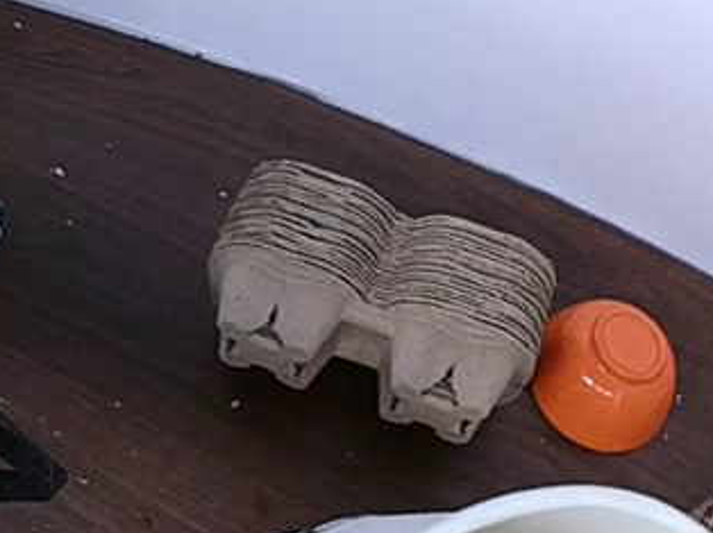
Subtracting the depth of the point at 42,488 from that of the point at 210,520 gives 19cm.
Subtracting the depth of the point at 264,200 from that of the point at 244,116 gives 18cm.
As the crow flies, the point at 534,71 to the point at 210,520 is 40cm.
